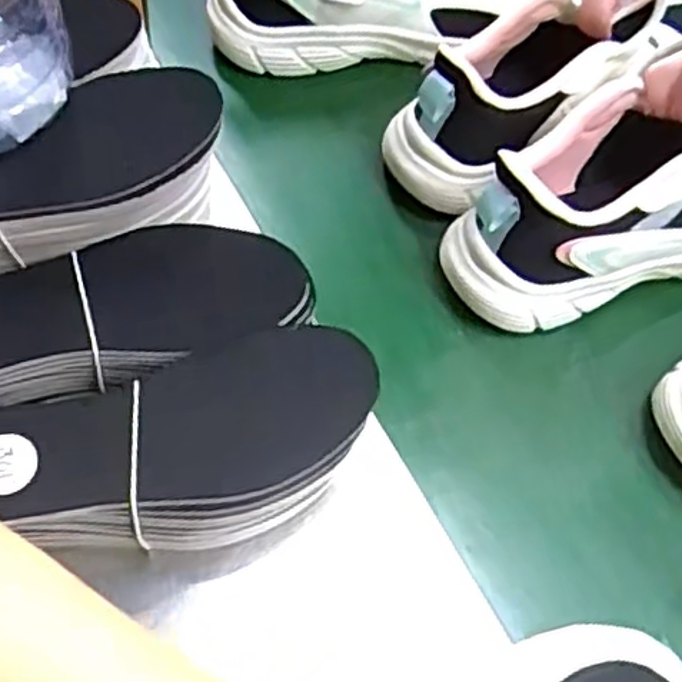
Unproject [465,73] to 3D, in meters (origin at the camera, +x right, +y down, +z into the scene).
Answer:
(0.065, -0.144, 0.467)

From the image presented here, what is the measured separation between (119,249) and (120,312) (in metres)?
0.041

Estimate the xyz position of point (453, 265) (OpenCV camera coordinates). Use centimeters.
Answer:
(6.3, -4.4, 50.5)

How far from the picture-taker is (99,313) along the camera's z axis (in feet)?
1.360

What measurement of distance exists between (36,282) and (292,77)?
0.269 m

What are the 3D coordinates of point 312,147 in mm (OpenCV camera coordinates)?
(-22, -140, 622)

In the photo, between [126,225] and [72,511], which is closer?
[72,511]

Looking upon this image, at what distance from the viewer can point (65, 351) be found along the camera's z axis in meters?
0.406

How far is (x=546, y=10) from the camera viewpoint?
1.683 feet

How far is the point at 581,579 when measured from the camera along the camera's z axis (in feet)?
1.511

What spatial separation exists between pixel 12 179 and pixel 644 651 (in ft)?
1.135

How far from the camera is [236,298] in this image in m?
0.419

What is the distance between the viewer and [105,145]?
0.419m

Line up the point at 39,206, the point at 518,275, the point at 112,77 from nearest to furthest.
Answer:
1. the point at 39,206
2. the point at 112,77
3. the point at 518,275

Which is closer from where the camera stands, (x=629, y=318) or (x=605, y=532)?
(x=605, y=532)

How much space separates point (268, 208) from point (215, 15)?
0.442 feet

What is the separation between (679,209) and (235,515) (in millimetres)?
277

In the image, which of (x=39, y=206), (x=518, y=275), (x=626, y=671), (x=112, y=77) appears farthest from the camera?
(x=518, y=275)

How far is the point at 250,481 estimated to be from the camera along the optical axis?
1.246 feet

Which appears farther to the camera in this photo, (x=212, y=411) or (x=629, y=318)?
(x=629, y=318)

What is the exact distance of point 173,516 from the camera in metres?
0.380

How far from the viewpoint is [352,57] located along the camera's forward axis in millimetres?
586

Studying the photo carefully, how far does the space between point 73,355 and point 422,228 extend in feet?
0.777
